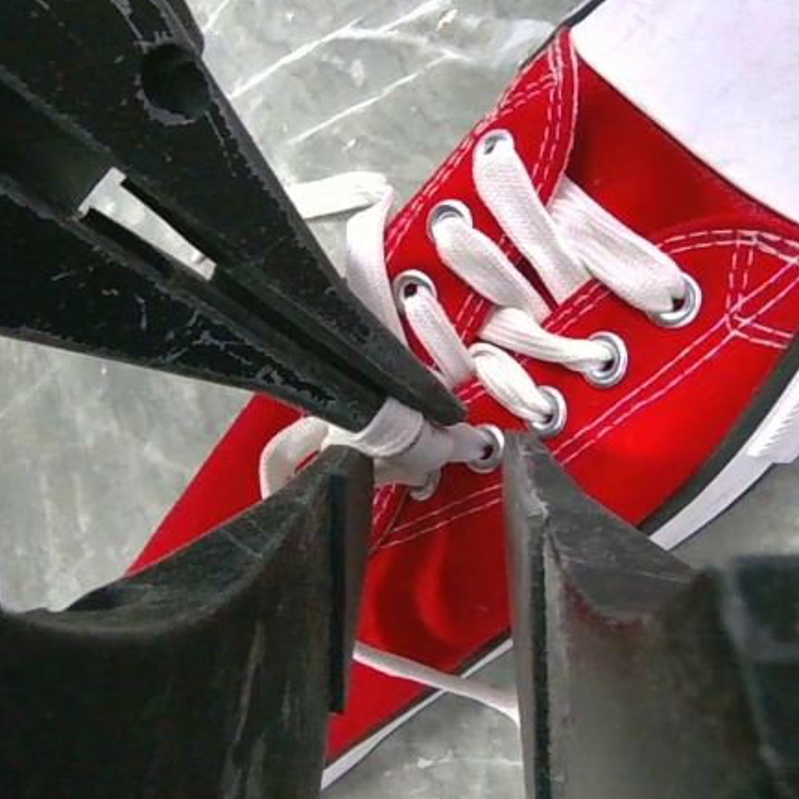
If this picture were projected onto a translucent screen, which side would the shoe be on for someone watching from behind it: left or right? Format: JSON
=> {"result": "left"}
In a top-to-bottom list of what's in the photo, would the shoe be placed ahead of the white toe cap near (733, 41)? Format: JSON
=> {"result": "no"}
